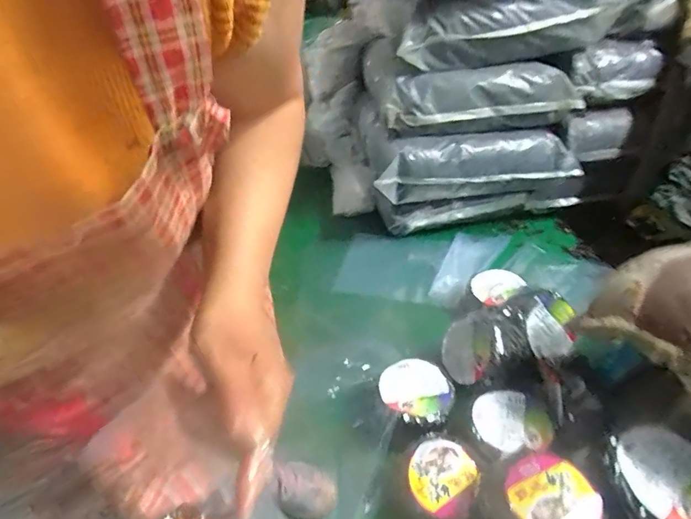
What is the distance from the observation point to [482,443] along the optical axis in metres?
0.840

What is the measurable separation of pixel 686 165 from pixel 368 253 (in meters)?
1.025

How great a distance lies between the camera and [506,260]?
4.674 feet

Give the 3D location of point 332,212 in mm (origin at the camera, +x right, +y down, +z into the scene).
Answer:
(-53, -193, 1722)

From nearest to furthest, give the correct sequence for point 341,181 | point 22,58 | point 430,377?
1. point 22,58
2. point 430,377
3. point 341,181

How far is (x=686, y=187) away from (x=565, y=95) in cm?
49.1

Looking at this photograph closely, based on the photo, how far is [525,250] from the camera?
146.3 centimetres

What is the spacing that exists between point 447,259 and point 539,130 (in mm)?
499

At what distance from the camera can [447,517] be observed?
746mm

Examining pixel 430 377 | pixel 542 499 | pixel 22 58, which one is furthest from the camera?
pixel 430 377

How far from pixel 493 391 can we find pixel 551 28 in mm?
1094

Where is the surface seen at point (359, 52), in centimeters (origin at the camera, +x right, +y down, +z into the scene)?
(5.8, -89.3, 182.3)

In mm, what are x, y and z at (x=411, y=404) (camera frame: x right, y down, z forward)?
(142, 312, 910)

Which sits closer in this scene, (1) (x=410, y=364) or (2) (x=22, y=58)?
(2) (x=22, y=58)

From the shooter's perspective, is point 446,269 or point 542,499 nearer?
point 542,499

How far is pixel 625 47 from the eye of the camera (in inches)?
49.40

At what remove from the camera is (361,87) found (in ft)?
5.927

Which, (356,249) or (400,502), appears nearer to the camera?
(400,502)

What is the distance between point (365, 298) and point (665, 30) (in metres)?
1.209

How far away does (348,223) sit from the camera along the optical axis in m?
1.671

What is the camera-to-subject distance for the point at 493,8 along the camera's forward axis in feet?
4.079

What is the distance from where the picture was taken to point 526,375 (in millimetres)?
944

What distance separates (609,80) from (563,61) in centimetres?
23.4
